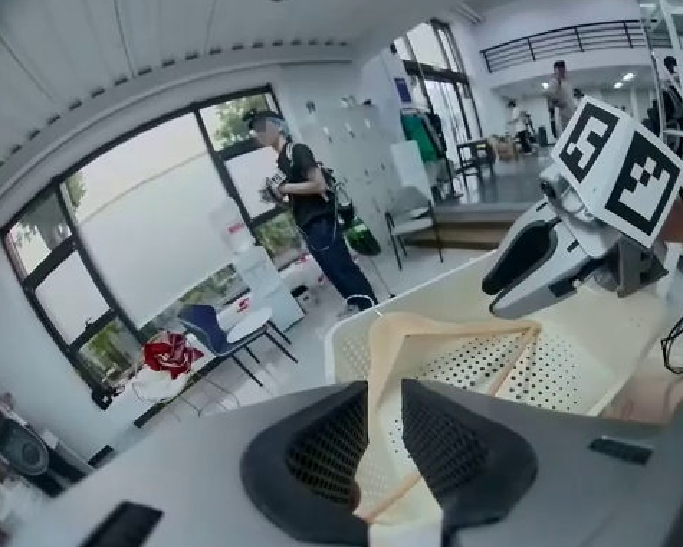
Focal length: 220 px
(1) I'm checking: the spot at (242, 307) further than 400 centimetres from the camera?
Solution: No
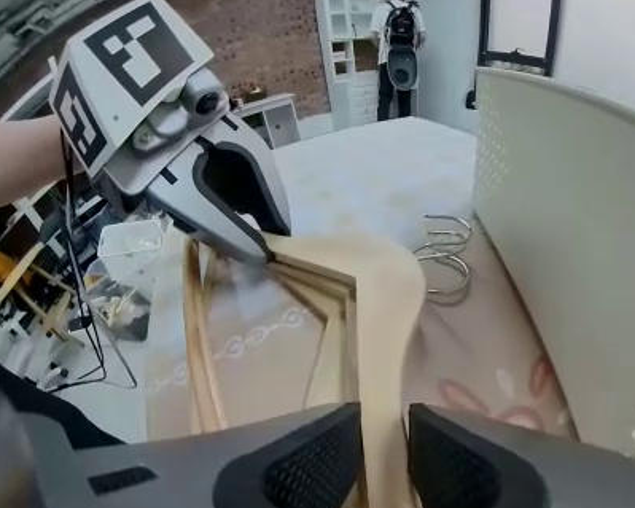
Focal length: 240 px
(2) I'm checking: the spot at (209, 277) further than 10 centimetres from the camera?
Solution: Yes
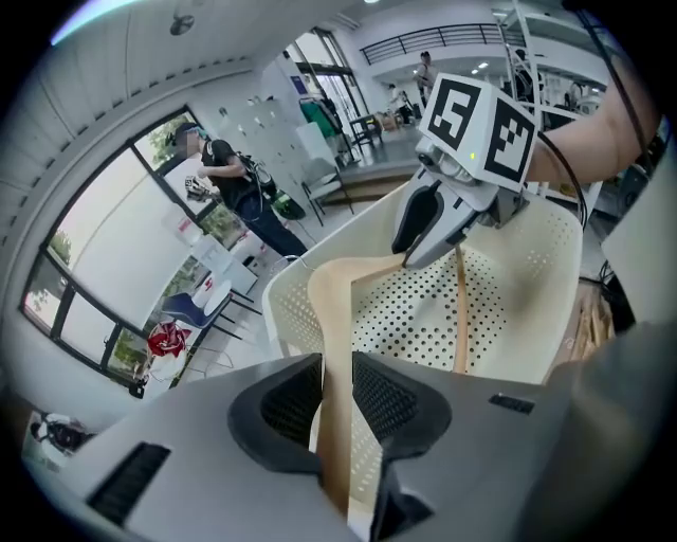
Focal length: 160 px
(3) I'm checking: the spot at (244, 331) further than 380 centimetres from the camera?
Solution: No
